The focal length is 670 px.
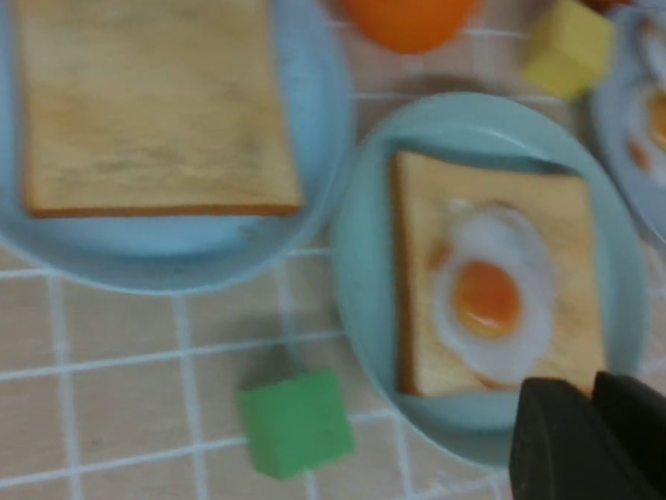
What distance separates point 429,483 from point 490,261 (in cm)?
11.3

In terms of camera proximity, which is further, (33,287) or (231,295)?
(231,295)

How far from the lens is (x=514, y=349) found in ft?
1.106

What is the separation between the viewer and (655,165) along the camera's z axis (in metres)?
0.431

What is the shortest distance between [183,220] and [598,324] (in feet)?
0.744

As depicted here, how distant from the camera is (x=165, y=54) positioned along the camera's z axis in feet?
0.986

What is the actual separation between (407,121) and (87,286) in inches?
7.02

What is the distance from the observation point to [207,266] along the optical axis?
29.2 cm

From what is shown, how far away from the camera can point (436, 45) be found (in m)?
0.362

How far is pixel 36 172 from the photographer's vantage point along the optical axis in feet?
0.870

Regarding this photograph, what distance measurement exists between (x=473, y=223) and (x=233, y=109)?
0.133 metres

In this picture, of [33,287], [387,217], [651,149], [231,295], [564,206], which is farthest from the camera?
[651,149]

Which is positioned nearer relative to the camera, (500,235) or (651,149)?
(500,235)

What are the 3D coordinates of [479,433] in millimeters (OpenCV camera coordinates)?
(73, 92, 339)

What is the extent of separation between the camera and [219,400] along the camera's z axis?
0.956 ft

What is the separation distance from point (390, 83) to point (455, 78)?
4.4 cm

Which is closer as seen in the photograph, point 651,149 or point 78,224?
point 78,224

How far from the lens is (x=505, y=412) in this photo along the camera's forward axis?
351 millimetres

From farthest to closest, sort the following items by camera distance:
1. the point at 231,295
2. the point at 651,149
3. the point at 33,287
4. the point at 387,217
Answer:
the point at 651,149, the point at 387,217, the point at 231,295, the point at 33,287

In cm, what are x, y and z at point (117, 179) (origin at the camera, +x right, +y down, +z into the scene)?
(-8.9, -2.9, 27.8)

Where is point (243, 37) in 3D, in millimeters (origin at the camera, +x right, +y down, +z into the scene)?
(-42, -100, 319)

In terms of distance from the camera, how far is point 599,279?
0.391m

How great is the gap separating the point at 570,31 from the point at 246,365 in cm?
26.1
